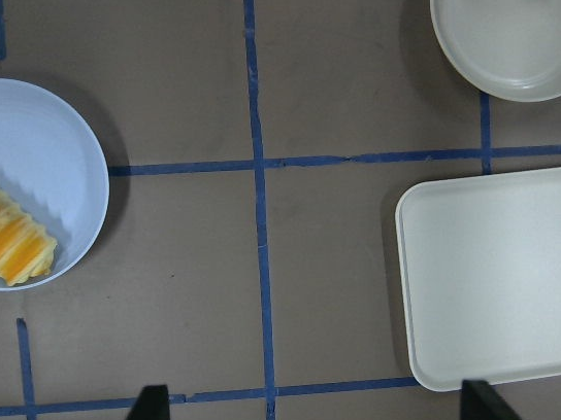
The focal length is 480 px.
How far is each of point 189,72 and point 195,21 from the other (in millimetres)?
51

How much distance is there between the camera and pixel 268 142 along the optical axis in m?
0.489

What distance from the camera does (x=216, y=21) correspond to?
0.481 meters

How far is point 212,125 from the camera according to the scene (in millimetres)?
485

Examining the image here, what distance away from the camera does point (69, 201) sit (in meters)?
0.475

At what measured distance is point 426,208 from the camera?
0.501m

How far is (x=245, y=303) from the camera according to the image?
49.4 cm

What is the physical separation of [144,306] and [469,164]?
367mm

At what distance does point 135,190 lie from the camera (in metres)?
0.483

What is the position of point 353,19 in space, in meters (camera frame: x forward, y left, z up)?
(0.490, -0.073, 0.193)

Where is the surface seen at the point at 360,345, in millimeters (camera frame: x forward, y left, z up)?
(504, -84, -143)

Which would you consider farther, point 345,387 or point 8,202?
point 345,387

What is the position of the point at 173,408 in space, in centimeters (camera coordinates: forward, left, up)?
(49.3, 11.1, -20.6)

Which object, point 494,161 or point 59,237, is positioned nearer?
point 59,237

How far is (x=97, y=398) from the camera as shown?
19.19 inches

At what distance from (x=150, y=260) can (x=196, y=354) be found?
10.8 cm

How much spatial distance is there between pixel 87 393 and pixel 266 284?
0.216m

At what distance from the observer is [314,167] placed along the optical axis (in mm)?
493

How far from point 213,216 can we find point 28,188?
0.184 m

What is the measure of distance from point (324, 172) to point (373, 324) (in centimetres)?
16.9
